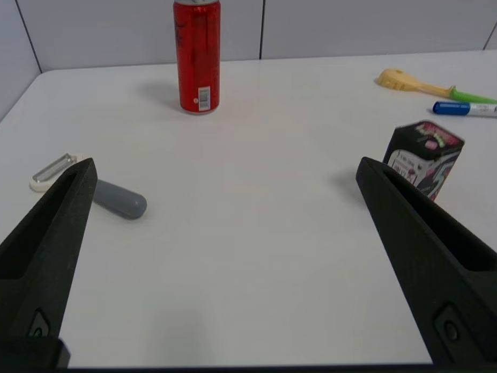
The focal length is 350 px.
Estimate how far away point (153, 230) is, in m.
0.335
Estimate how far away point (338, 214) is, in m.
0.340
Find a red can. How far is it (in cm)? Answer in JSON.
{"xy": [196, 3], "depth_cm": 39.4}
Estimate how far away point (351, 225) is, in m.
0.330
